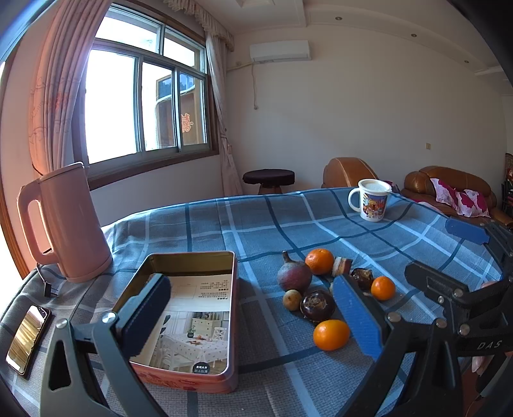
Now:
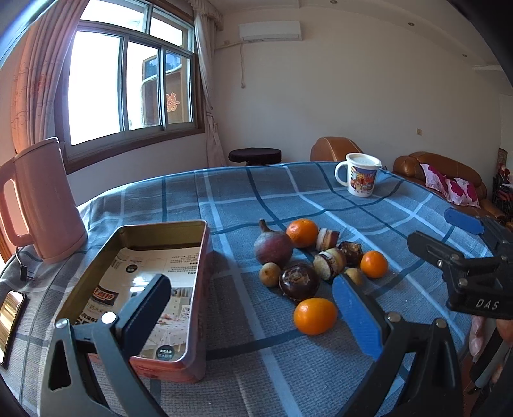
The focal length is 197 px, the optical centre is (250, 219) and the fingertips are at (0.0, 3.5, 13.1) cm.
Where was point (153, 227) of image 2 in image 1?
[183, 256]
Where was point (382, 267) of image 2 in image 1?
[391, 290]
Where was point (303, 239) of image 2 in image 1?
[320, 268]
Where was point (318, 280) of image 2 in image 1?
[334, 305]
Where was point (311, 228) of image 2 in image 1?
[328, 257]
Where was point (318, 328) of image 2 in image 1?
[334, 345]
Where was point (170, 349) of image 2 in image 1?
[206, 365]
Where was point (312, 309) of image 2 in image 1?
[328, 329]
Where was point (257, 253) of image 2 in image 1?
[281, 282]
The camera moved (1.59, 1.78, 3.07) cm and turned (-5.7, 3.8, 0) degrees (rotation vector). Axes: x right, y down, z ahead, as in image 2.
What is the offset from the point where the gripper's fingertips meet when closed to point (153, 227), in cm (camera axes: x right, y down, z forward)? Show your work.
In image 1: (183, 256)
Lens distortion: too large to triangulate
Depth by eye ≈ 26.4 cm
Right of the camera ≈ -14.3 cm
Down from the camera ≈ 1.2 cm
From the fingertips = (right, down, depth) - fingertips = (-14.3, 1.2, 26.4) - (0.0, 3.5, 13.1) = (-14.3, -2.3, 13.3) cm
Would the fingertips close on that exact spot? no
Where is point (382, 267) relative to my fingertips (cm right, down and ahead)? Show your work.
In image 1: (391, 290)
Lens distortion: too large to triangulate
Depth by eye ≈ 19.8 cm
Right of the camera ≈ 16.4 cm
Down from the camera ≈ 5.9 cm
From the fingertips = (right, down, depth) - fingertips = (16.4, 5.9, 19.8) - (0.0, 3.5, 13.1) = (16.4, 2.4, 6.7) cm
Would the fingertips close on that exact spot? no
